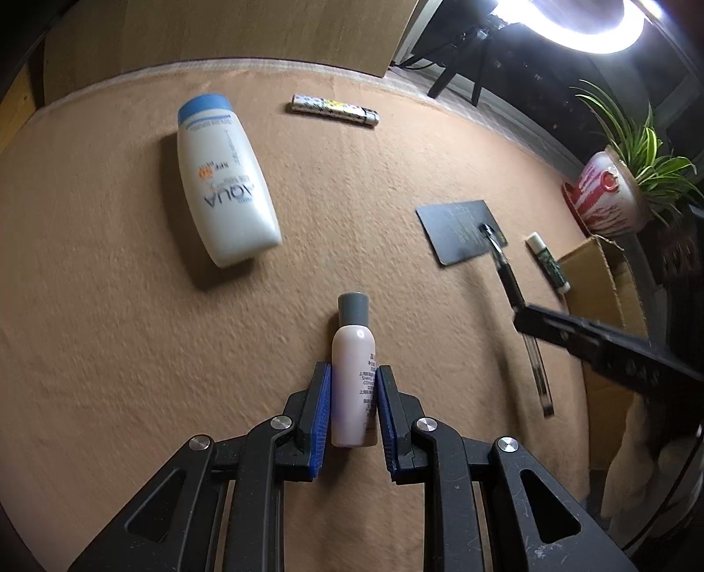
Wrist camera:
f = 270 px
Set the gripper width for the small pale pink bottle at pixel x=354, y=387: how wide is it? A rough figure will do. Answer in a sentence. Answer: That'd be about 0.02 metres.
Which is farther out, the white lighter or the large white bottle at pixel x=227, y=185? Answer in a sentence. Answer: I think the white lighter.
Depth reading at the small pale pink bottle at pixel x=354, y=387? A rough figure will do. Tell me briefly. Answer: About 0.11 metres from the camera.
